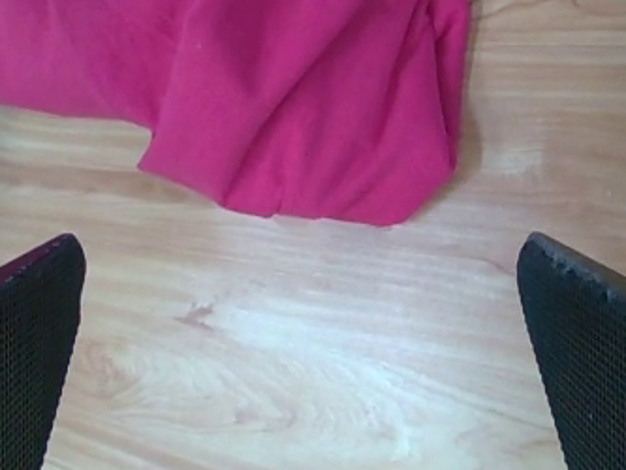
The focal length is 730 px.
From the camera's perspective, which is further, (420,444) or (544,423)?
(420,444)

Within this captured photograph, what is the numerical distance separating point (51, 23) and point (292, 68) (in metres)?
0.133

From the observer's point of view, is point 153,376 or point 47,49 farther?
point 153,376

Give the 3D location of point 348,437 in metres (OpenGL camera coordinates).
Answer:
(0.016, -0.089, -0.337)

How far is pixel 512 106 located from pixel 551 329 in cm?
18.0

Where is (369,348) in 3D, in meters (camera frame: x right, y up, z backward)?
(0.025, -0.049, -0.330)

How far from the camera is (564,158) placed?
28.7 cm

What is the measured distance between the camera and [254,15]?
0.921 feet

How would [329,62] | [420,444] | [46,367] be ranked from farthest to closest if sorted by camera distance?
1. [420,444]
2. [329,62]
3. [46,367]

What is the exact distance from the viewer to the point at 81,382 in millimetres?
412

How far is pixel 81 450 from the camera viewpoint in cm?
41.4

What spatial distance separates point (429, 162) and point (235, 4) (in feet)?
0.330

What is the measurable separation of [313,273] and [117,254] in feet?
0.393

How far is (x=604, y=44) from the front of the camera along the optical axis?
27.7 cm

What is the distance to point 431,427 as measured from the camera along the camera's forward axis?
318 millimetres

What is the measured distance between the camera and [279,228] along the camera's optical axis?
349mm

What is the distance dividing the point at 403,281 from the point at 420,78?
0.088 m

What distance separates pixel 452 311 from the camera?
0.311m

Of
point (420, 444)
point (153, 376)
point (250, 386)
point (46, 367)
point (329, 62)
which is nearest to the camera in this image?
point (46, 367)

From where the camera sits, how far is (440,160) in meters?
0.298

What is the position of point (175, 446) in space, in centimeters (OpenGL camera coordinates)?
(-7.0, -10.6, -38.3)

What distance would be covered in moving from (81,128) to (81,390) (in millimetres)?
145

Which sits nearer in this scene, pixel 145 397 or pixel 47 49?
pixel 47 49
